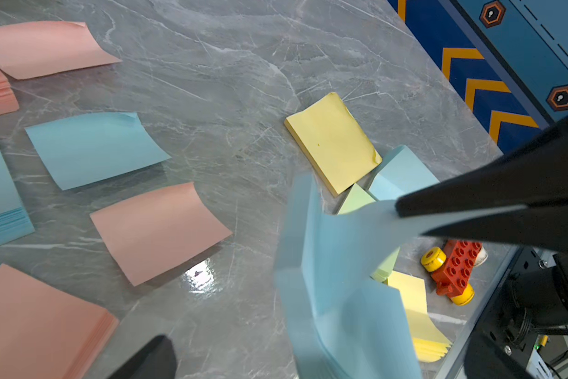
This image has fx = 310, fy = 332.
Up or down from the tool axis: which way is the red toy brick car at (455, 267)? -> down
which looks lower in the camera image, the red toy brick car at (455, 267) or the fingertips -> The fingertips.
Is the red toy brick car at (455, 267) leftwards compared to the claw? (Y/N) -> N.
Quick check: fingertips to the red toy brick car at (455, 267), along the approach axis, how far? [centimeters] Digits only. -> 21
